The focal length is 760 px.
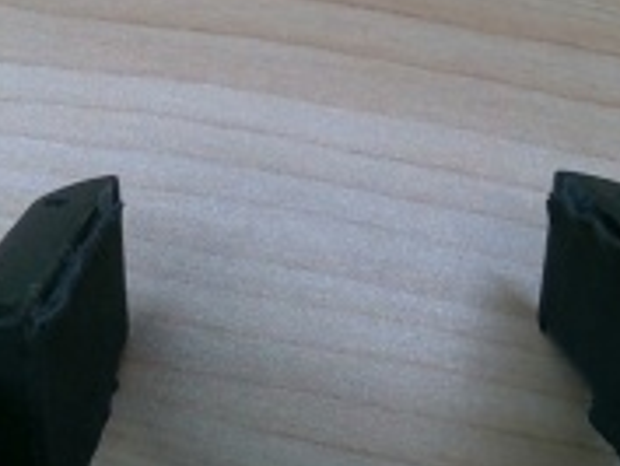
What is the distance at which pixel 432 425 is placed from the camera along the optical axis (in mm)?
105

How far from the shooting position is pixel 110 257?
0.083 metres

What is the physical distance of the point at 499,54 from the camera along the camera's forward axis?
13.4 cm

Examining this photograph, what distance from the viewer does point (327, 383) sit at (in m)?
0.107

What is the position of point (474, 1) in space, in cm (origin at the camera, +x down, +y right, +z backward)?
(-4.3, 3.0, -13.9)

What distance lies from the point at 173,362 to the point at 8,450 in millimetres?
42

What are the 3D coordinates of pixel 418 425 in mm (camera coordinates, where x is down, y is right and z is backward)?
(26, 14, -105)

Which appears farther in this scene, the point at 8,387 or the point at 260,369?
the point at 260,369

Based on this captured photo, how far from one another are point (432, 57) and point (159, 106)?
0.158 feet

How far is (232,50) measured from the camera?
13.2 cm

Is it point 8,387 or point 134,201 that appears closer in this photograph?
point 8,387

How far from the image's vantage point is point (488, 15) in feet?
0.452

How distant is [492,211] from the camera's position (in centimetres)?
12.0

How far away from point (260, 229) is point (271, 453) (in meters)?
0.033

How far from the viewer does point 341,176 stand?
0.121m

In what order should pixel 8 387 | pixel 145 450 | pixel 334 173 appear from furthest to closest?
pixel 334 173, pixel 145 450, pixel 8 387

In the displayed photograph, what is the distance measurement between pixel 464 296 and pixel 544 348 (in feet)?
0.043

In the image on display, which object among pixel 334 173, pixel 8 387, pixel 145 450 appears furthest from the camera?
pixel 334 173

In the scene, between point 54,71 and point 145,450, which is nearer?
point 145,450

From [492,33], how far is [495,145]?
0.080 ft

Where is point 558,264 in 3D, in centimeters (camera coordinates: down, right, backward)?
(0.3, 2.8, -8.9)

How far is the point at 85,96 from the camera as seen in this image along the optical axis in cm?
12.6

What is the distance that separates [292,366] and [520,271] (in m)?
0.037
